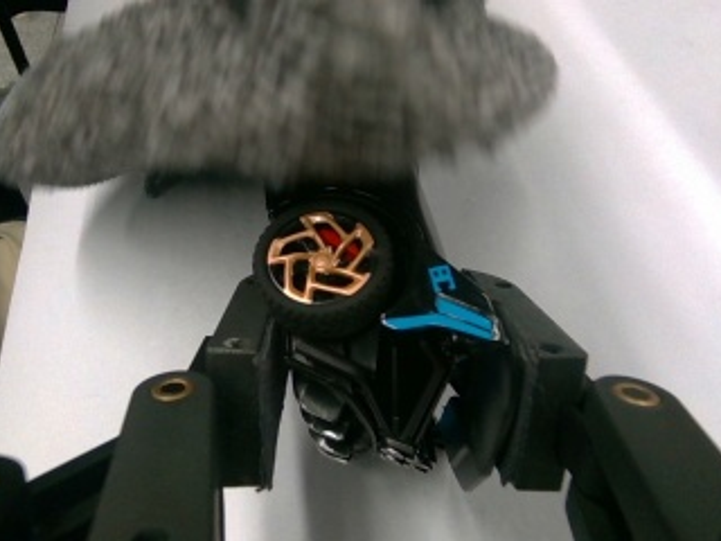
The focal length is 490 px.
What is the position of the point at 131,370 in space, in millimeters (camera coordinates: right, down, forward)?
(-65, 28, 134)

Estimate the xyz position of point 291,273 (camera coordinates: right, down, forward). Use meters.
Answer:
(-0.011, 0.001, 0.079)

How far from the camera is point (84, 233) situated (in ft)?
0.523

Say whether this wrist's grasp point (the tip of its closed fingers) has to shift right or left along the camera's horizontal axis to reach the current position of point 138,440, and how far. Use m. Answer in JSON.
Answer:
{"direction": "left", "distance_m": 0.024}

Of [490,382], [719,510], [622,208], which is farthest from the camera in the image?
[622,208]

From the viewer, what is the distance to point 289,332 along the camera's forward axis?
0.252 feet

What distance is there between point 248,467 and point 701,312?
137 millimetres

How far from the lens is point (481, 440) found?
0.244ft

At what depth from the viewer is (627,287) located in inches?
5.89

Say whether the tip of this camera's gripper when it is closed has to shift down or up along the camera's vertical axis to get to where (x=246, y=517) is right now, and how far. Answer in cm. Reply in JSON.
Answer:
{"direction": "down", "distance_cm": 5.3}

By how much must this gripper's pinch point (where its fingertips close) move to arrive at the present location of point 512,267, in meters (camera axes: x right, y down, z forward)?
(0.046, -0.007, 0.040)

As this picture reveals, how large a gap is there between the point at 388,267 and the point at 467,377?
0.072ft

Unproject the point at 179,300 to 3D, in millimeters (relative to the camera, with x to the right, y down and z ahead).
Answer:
(-56, 9, 146)

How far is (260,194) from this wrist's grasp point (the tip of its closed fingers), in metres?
0.073

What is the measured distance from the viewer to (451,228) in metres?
0.161

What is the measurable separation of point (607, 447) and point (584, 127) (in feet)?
0.511

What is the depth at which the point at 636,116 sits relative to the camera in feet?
0.616

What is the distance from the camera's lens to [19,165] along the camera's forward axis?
10.8cm

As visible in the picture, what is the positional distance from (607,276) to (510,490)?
0.233ft

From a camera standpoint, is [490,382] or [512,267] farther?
[512,267]

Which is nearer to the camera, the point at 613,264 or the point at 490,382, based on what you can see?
the point at 490,382

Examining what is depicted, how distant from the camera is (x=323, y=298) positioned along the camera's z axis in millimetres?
77

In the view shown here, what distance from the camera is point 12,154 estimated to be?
109 mm

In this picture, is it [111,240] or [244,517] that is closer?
[244,517]

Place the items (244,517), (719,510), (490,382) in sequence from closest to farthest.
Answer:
1. (719,510)
2. (490,382)
3. (244,517)

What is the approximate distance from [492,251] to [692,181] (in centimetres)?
7.5
